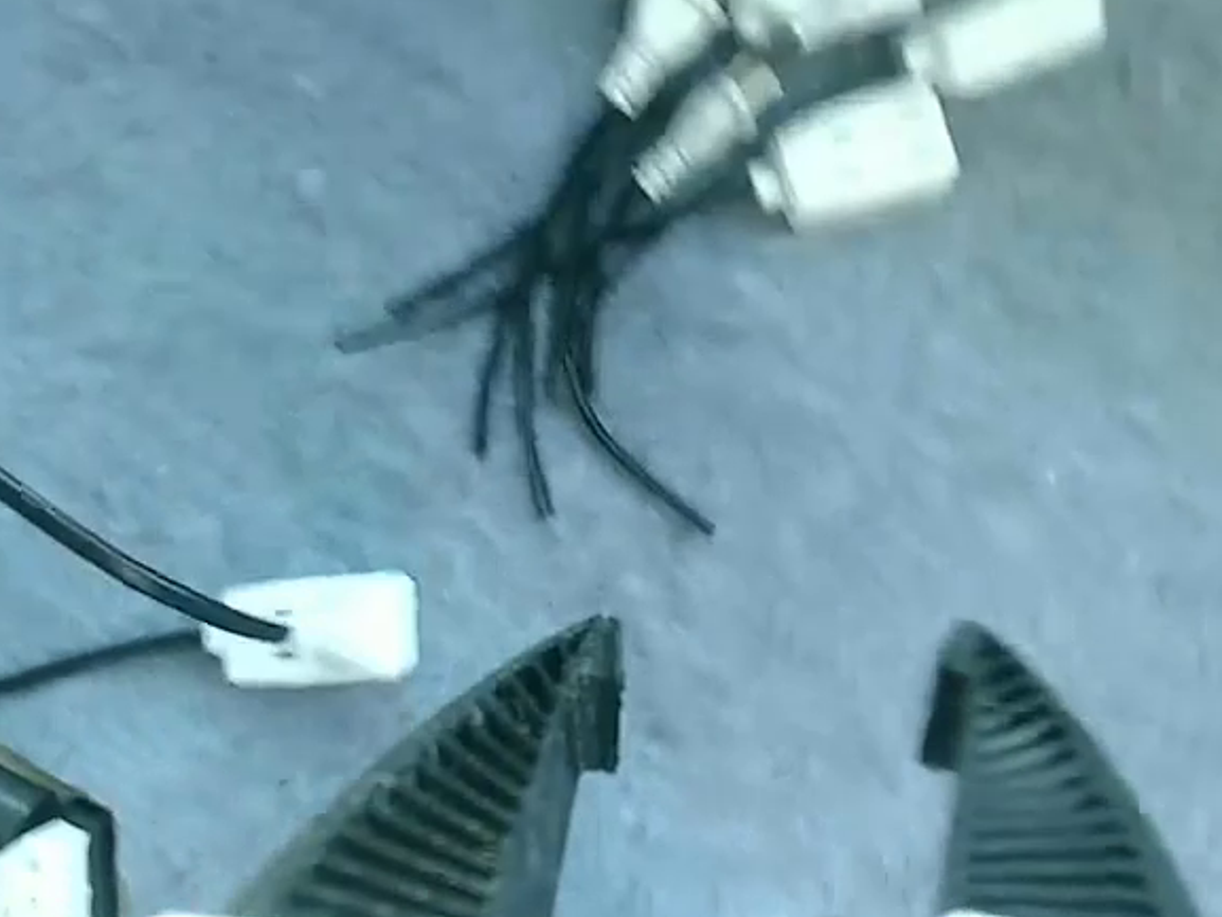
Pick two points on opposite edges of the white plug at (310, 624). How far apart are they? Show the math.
True span ≈ 3.0 cm
Edge pixels: (307, 579), (315, 685)
Span in the image = √((315 − 307)² + (685 − 579)²) = 106 px
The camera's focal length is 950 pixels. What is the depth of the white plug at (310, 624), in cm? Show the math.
Distance = focal length × true span / span in the image = 950 × 3.0 / 106 = 26.9 cm
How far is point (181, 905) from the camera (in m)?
0.284
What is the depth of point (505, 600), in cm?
28.6
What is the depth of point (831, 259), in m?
0.290
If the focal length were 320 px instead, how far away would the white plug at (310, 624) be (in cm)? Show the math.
Distance = focal length × true span / span in the image = 320 × 3.0 / 106 = 9.1 cm
